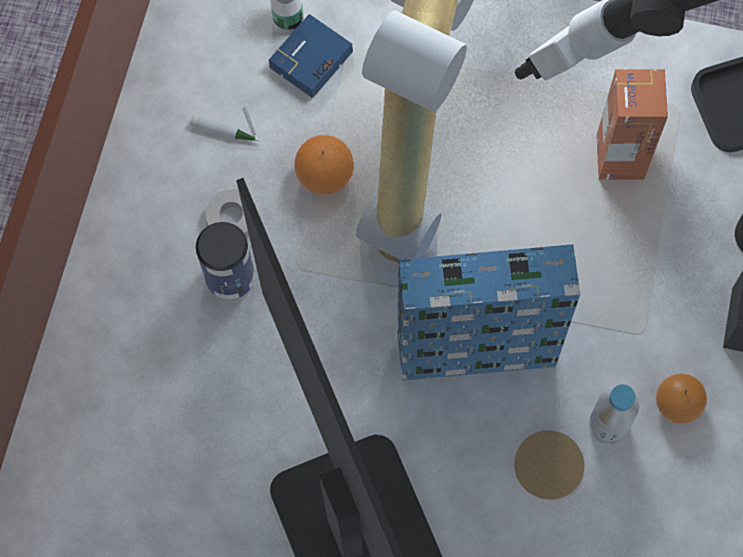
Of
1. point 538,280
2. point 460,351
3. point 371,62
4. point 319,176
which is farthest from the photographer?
point 319,176

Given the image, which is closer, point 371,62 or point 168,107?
point 371,62

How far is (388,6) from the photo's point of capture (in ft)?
7.566

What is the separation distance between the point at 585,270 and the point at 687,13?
110.5 centimetres

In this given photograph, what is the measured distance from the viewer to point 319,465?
2.080 meters

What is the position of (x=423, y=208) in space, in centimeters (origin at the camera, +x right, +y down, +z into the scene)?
(6.4, -8.7, 202.5)

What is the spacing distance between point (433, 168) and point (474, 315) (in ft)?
1.270

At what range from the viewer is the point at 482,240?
218.7cm

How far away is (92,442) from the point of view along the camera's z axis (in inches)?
82.84

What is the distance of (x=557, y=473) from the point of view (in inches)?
81.87

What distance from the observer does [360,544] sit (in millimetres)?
1972

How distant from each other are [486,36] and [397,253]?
39.4 cm

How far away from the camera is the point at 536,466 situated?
2.083 meters

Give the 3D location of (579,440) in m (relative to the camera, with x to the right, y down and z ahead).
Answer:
(0.266, 0.208, 2.097)

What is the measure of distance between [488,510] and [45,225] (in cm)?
66.3

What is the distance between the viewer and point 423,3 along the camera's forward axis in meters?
1.810

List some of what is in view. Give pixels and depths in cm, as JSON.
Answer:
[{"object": "bottle", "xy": [614, 414], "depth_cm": 199.1}, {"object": "coaster", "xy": [549, 464], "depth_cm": 208.3}]

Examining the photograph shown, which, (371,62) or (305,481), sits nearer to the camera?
(371,62)
